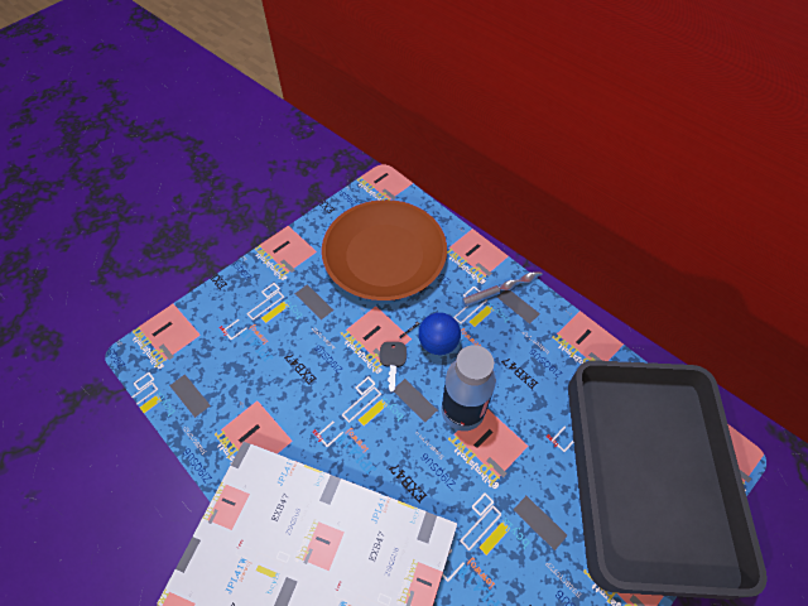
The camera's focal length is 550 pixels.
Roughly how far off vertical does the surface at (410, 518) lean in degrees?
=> 90
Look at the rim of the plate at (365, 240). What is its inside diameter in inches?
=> 5
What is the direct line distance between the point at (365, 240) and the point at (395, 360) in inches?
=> 6
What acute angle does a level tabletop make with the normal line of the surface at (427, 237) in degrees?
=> 61
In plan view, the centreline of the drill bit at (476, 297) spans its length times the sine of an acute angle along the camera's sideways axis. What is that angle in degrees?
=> 67
